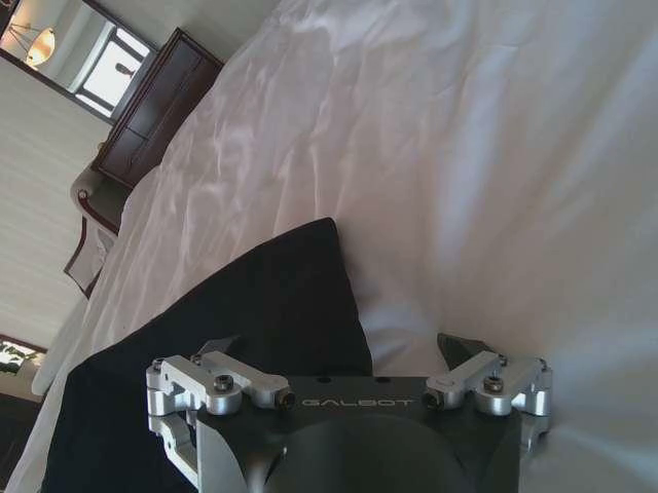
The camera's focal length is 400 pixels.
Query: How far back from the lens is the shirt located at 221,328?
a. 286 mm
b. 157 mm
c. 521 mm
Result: a
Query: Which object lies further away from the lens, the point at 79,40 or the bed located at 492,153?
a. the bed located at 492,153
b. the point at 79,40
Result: b
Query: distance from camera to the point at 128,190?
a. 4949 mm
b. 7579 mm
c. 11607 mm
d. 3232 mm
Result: d
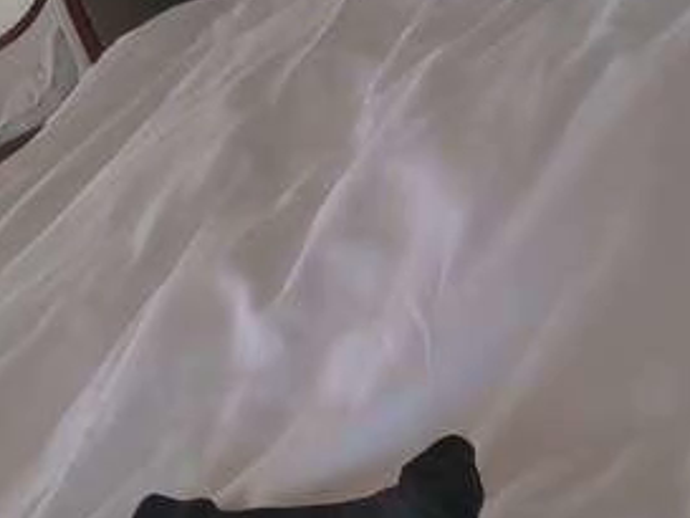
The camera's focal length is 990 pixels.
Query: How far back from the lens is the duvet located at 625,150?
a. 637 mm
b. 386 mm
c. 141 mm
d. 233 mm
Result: b
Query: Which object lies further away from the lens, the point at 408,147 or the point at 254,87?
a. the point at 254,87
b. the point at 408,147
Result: a
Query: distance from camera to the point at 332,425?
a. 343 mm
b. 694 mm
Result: a
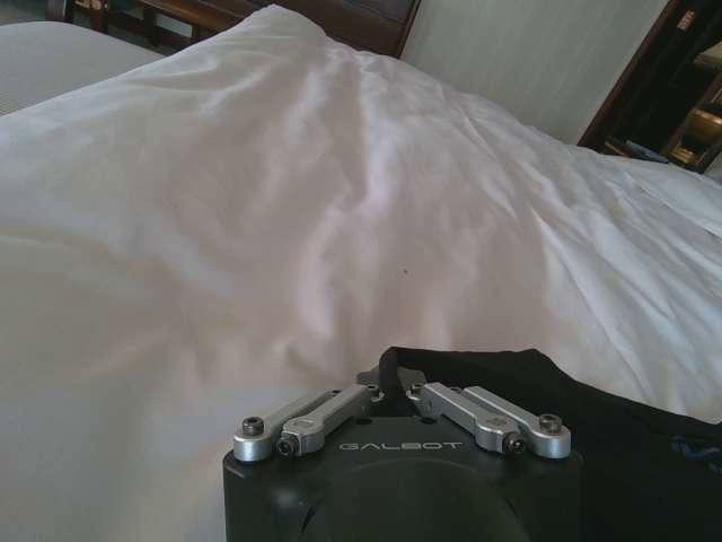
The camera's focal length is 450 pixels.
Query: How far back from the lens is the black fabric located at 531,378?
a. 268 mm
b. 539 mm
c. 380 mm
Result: a
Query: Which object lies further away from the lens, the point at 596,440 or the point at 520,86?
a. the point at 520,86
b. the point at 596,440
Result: a
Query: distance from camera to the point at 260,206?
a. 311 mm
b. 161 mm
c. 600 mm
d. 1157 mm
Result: a
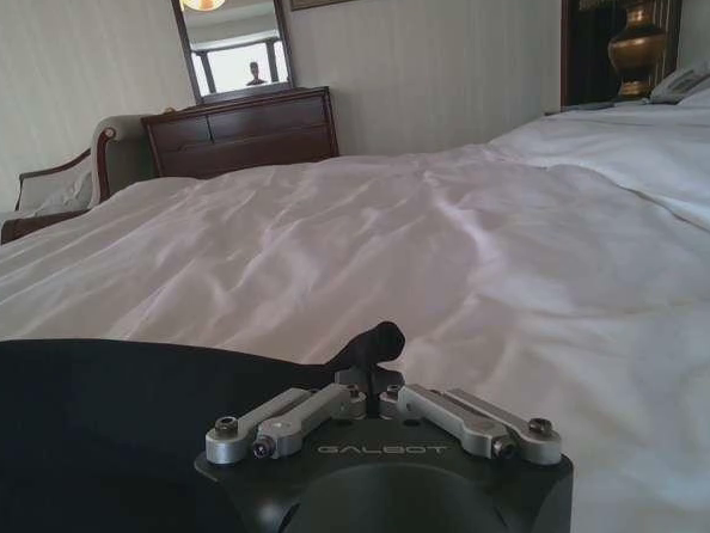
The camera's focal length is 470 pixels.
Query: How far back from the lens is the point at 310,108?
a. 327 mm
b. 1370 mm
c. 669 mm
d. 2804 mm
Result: d
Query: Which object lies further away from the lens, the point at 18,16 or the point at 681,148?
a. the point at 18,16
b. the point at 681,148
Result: a
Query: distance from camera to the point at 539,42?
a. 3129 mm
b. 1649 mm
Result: a
